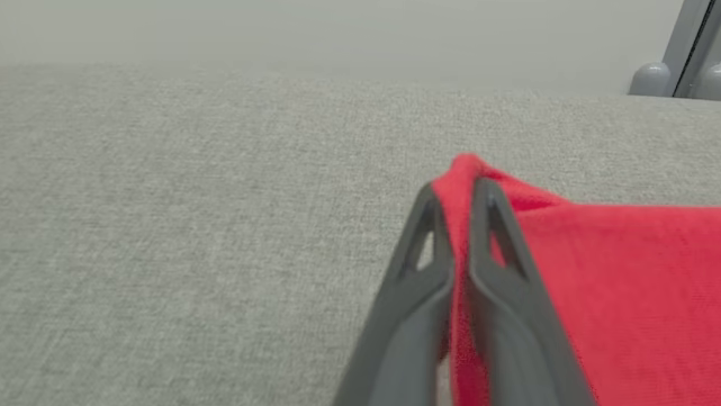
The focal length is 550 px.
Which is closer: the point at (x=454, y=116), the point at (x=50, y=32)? Looks like the point at (x=454, y=116).
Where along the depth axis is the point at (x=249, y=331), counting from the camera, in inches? It's about 6.8 in away.
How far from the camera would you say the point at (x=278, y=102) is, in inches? Its depth is about 10.8 in.
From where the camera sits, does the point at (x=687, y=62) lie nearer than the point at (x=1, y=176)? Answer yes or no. no
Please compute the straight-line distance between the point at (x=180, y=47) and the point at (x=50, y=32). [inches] ~5.0 in
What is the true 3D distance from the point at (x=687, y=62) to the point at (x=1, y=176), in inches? Around 23.0 in.
